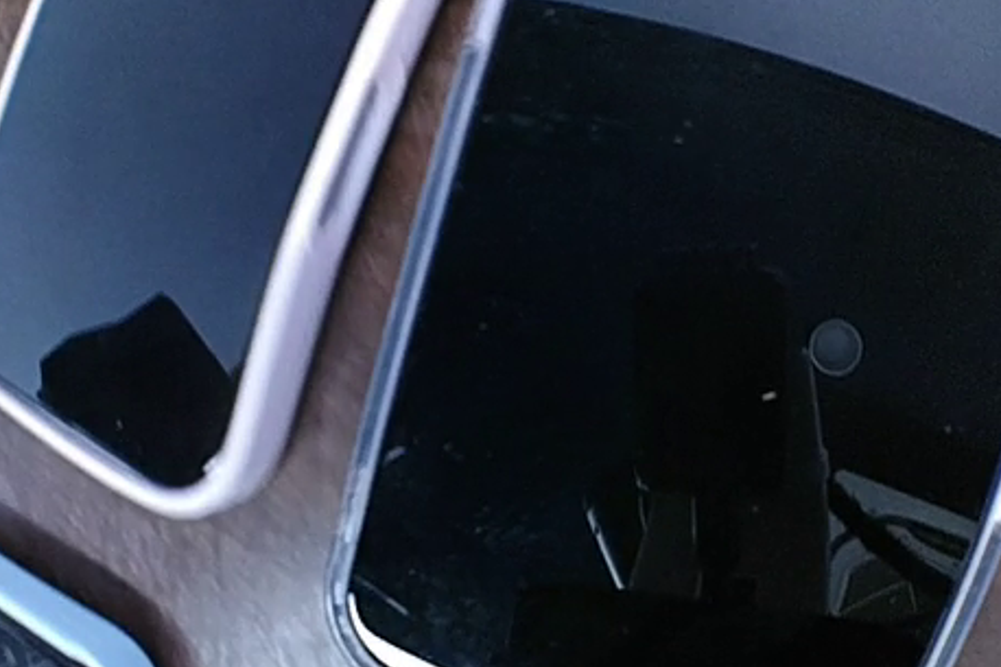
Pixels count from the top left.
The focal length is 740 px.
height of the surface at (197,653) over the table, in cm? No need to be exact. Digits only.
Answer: 0
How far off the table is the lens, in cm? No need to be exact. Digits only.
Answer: 9
